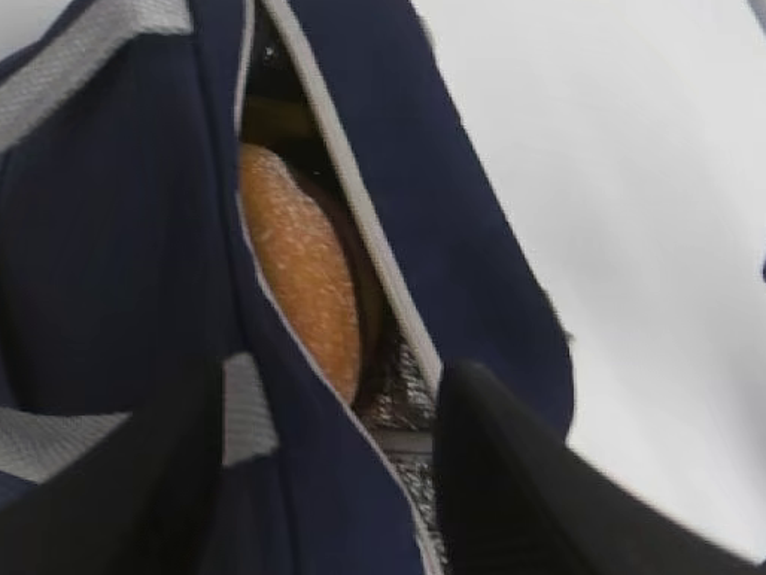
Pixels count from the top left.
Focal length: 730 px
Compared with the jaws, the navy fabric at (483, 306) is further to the right in the image.
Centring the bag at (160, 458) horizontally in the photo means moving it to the right.
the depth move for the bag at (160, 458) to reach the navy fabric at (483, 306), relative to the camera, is farther
